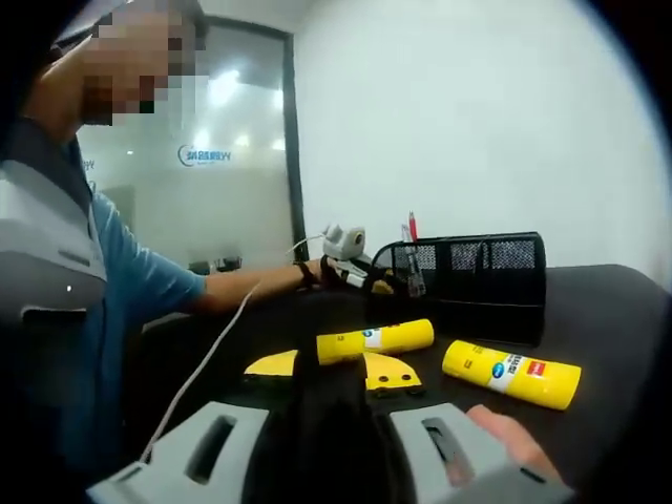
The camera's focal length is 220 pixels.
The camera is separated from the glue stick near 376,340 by 18.9 cm.
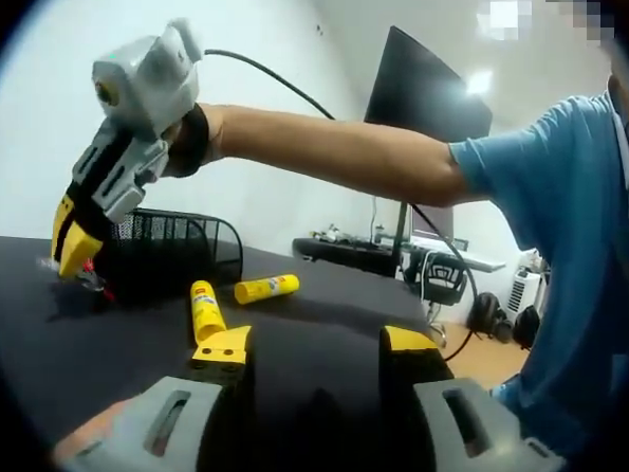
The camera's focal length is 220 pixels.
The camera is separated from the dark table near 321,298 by 36.1 cm.
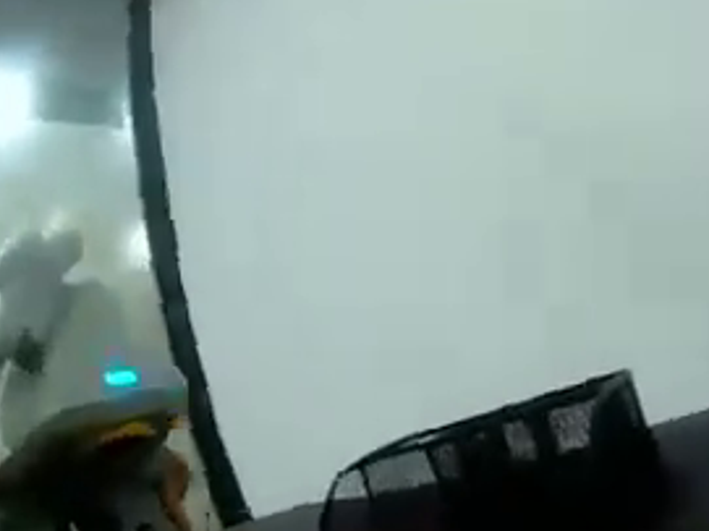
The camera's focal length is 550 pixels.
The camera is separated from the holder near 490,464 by 37.7 cm.
